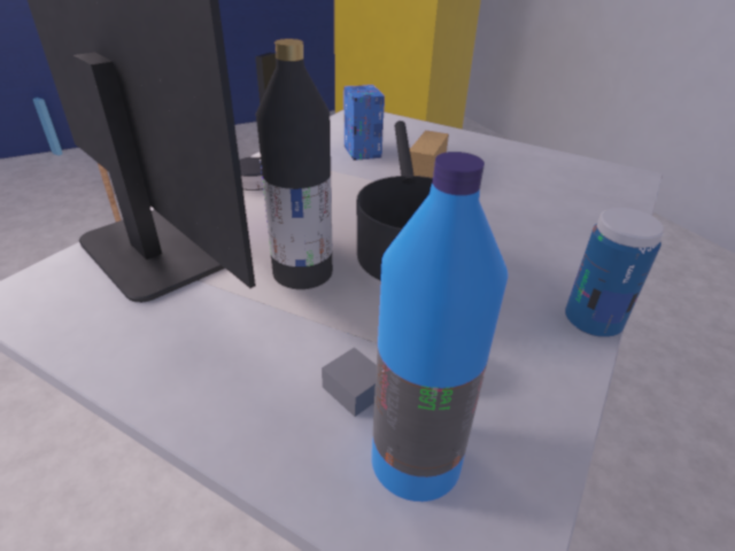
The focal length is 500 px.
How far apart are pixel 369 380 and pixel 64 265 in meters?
0.50

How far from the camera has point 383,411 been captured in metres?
0.41

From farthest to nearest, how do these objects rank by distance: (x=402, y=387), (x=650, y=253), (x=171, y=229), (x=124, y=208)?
1. (x=171, y=229)
2. (x=124, y=208)
3. (x=650, y=253)
4. (x=402, y=387)

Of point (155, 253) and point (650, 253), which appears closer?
point (650, 253)

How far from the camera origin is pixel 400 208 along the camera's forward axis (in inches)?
32.08

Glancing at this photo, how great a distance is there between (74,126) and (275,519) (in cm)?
72.5

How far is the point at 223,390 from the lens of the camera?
0.55 m

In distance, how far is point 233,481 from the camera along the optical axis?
1.529 feet

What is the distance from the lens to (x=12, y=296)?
67.1cm

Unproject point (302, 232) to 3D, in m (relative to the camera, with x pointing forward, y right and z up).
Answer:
(0.644, -0.083, 0.055)

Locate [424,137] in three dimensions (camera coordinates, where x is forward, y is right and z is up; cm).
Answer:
(100.8, 11.5, 27.9)

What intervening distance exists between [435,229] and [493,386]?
315 mm

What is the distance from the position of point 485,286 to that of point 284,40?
1.286 feet

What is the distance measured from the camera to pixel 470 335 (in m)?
0.34

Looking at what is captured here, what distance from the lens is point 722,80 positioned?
229.6 cm

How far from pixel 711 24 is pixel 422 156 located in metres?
2.18

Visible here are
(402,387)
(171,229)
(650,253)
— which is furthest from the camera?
(171,229)

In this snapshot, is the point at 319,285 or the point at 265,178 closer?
the point at 265,178

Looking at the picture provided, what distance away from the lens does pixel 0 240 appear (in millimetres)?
2357

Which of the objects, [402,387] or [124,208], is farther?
[124,208]

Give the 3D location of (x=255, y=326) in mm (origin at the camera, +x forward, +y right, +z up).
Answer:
(637, -143, -65)

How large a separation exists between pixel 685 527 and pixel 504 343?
45.30 inches

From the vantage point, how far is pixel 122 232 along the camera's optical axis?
0.79 metres
